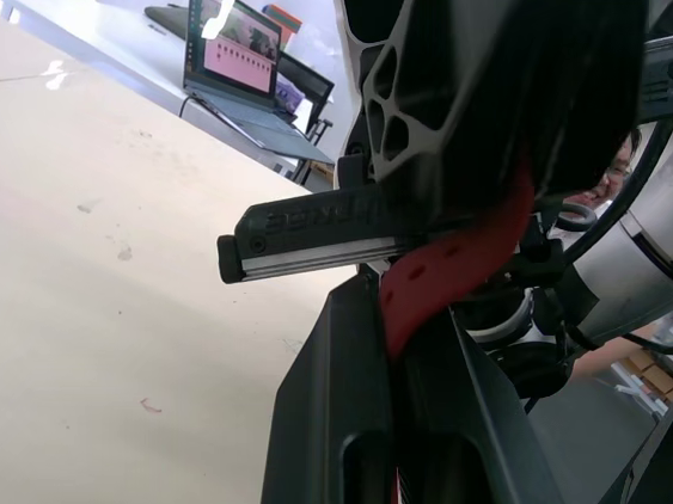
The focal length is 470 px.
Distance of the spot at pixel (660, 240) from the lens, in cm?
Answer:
It's roughly 25.3 cm from the lens.
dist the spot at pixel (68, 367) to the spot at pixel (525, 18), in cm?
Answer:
Approximately 23.6 cm.
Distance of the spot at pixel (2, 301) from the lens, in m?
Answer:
Approximately 0.232 m.
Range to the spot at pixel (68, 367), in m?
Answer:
Roughly 0.222 m.
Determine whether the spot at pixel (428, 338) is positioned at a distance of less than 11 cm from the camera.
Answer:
yes
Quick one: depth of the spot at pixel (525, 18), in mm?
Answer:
Roughly 59 mm.
